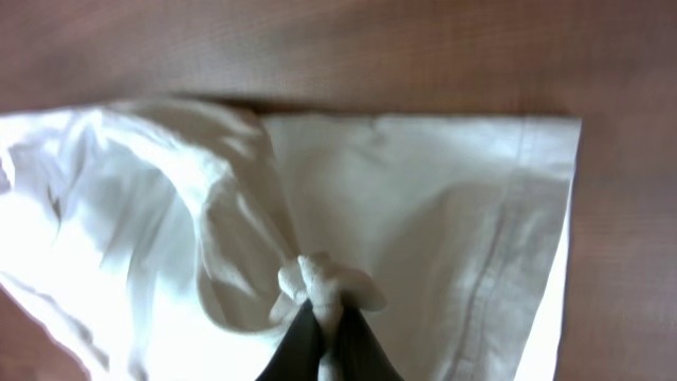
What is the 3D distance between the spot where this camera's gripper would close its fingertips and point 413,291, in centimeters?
16.4

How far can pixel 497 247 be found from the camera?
0.708 ft

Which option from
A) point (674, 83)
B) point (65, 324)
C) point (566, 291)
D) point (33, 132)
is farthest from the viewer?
point (65, 324)

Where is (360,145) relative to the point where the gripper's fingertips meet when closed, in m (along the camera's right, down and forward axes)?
(0.017, -0.064, 0.132)

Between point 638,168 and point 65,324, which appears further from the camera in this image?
point 65,324

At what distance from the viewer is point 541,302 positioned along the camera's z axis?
0.718ft

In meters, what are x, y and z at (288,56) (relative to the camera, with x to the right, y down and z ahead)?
(-0.031, -0.087, 0.224)

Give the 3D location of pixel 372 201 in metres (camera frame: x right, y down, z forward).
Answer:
(0.026, 0.008, 0.237)

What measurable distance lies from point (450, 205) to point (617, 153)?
0.09 metres

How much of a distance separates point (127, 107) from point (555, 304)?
34.3cm

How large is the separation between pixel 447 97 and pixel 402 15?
0.05m

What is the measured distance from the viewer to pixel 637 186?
180 millimetres

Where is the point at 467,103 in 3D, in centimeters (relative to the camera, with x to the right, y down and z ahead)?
(7.5, -4.9, 19.6)

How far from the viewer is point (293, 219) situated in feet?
0.83

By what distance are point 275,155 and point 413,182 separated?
0.10 m

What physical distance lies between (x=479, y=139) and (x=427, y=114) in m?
0.03

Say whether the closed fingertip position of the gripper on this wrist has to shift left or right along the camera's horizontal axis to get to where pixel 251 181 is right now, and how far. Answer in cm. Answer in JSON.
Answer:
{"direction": "left", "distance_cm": 5.9}

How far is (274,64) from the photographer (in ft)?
0.75

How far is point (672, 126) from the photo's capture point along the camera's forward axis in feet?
0.55

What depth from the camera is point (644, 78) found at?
6.47 inches

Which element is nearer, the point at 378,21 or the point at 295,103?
the point at 378,21

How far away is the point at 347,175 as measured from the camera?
0.779 feet

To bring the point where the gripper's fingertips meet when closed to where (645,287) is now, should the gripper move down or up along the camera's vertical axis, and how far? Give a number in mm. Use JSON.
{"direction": "down", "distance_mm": 21}

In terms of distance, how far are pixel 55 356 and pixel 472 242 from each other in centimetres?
63.4

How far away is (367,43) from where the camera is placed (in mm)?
204

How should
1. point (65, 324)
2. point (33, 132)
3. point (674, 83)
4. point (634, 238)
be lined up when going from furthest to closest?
point (65, 324)
point (33, 132)
point (634, 238)
point (674, 83)

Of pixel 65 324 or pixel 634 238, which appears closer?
pixel 634 238
